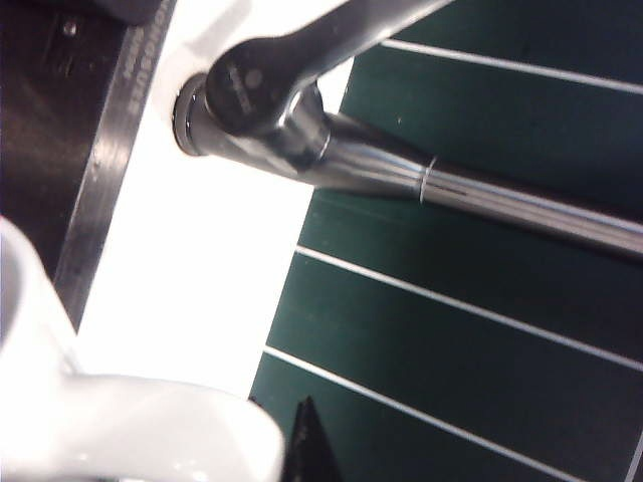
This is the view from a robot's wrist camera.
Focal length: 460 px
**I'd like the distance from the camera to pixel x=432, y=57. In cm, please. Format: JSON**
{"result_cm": 30.9}

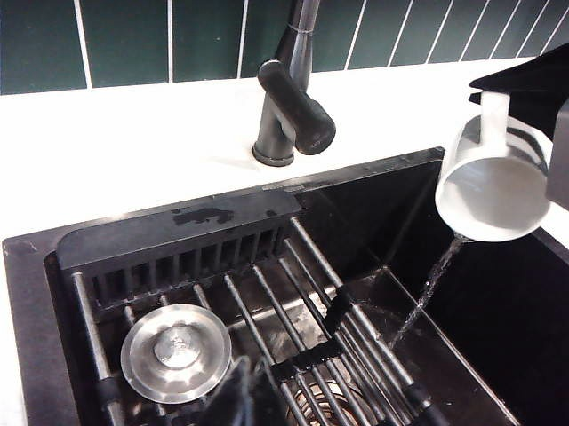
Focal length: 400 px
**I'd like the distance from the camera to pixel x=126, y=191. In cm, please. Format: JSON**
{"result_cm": 37.4}

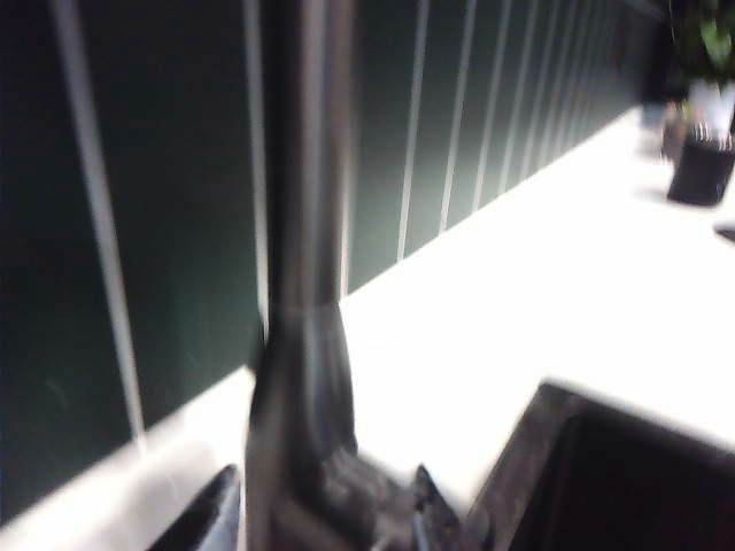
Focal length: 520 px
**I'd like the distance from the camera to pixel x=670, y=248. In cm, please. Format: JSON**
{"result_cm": 68.0}

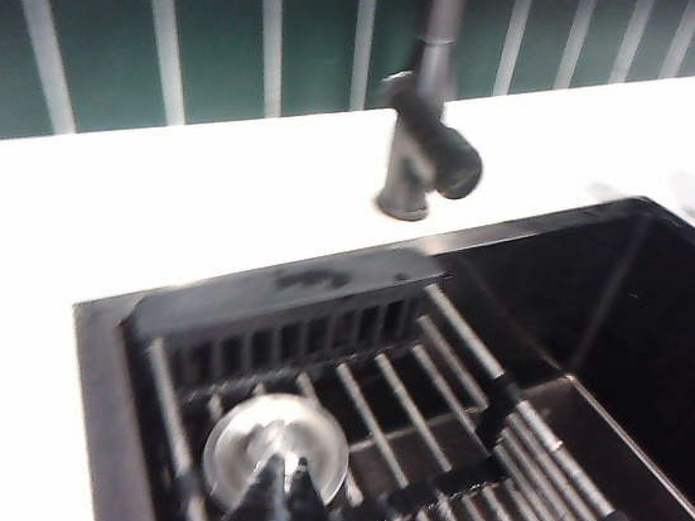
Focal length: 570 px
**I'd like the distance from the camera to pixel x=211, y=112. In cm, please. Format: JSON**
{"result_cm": 44.7}

